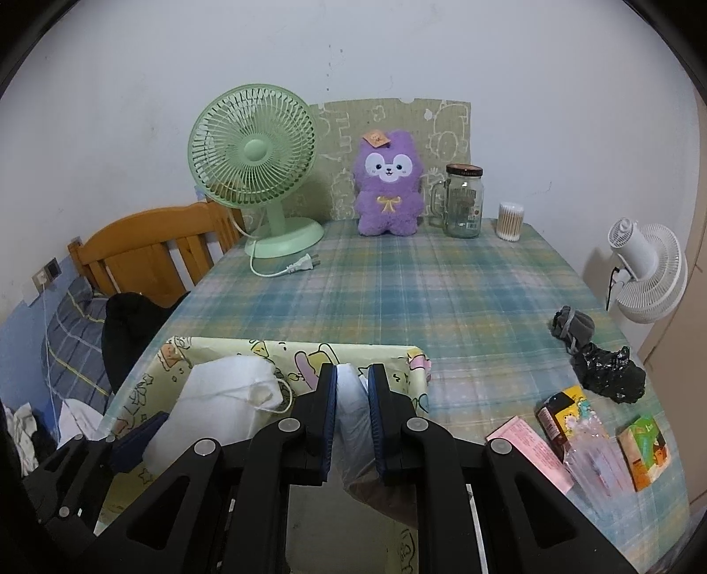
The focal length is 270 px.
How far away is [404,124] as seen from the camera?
47.6 cm

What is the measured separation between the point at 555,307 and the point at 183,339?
17.36 inches

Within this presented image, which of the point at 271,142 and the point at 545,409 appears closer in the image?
the point at 545,409

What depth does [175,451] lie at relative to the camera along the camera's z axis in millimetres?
108

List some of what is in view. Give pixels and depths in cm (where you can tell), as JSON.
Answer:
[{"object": "translucent plastic bag", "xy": [351, 406], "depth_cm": 10.7}, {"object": "purple plush", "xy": [389, 181], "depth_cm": 47.1}, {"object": "white fan", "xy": [649, 278]}, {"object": "bed", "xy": [132, 247], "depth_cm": 67.8}, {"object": "green fan", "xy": [256, 176], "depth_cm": 37.8}, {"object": "cotton-swab tub", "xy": [510, 220], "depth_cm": 45.9}]

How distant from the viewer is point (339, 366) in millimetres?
123

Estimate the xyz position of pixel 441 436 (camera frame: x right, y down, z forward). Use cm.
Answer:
(2.7, 4.0, 7.2)

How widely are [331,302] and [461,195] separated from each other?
319 mm

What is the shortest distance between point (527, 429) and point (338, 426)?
0.608ft

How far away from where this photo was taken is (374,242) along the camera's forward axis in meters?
0.51

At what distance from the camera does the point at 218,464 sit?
6.1cm

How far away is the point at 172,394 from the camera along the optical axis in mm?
176

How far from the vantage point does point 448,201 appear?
1.536 ft

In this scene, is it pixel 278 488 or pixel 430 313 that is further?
pixel 430 313

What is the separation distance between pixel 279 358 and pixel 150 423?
9.7 cm

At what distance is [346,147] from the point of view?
20.52 inches

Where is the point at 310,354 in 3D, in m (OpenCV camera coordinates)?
(-0.025, 0.031, 0.169)
